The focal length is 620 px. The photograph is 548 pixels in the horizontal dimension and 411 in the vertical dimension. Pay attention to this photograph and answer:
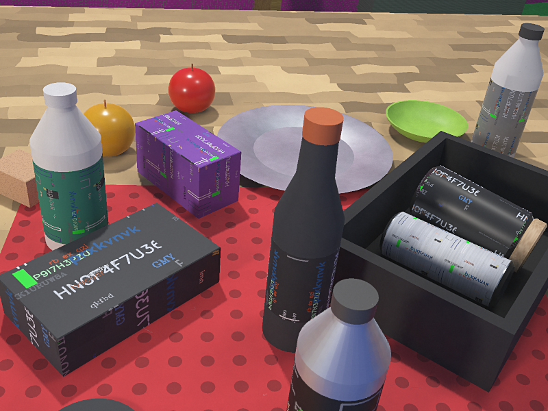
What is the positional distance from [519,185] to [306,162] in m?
0.397

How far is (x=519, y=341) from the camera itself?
0.613m

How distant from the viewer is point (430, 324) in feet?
1.852

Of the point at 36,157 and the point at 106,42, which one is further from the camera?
the point at 106,42

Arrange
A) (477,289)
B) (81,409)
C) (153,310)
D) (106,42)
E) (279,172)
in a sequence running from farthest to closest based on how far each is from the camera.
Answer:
(106,42), (279,172), (477,289), (153,310), (81,409)

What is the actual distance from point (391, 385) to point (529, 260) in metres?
0.270

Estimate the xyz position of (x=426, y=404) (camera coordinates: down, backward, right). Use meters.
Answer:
(0.174, -0.541, 0.134)

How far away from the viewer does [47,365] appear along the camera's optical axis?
0.541 metres

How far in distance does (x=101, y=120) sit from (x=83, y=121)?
0.617 feet

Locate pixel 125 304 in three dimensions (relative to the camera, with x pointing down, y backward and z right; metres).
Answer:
(0.088, -0.548, -0.132)

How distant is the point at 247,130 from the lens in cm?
90.1

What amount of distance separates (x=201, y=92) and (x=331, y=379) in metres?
0.598

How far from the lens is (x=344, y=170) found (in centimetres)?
84.4

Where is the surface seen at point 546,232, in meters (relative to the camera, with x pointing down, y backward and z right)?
(0.034, -0.766, 0.338)

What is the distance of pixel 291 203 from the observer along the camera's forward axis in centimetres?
49.7

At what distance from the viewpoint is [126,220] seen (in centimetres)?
64.0

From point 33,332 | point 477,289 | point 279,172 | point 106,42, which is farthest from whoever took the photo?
point 106,42

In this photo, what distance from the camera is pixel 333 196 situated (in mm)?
496

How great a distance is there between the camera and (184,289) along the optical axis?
60.5 centimetres

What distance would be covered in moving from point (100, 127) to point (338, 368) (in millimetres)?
505

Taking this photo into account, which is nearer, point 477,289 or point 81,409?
point 81,409

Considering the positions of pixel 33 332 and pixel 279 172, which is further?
pixel 279 172

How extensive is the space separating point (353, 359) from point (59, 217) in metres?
0.365
